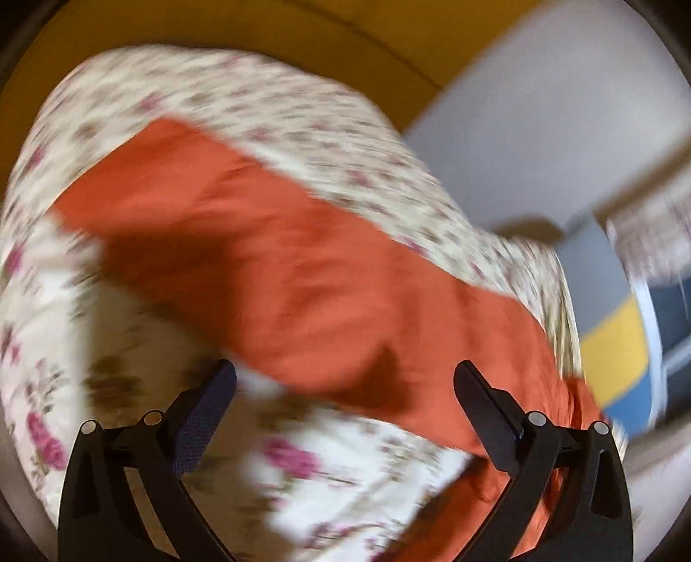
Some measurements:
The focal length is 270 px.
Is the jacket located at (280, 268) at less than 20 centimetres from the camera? Yep
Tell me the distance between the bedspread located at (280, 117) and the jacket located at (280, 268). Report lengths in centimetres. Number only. 23.2
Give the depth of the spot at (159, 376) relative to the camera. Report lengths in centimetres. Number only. 9.1
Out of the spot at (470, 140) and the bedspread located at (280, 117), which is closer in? bedspread located at (280, 117)
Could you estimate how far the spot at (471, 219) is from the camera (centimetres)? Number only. 128.2
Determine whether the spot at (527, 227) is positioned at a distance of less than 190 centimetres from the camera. Yep
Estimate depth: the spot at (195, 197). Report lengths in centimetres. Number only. 11.8
